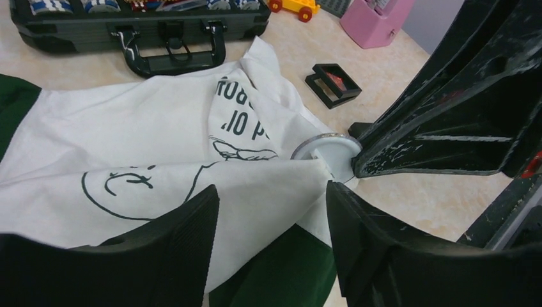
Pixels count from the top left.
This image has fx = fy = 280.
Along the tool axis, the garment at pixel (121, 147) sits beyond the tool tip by 4.5 in.
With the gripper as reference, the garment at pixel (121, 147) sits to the left.
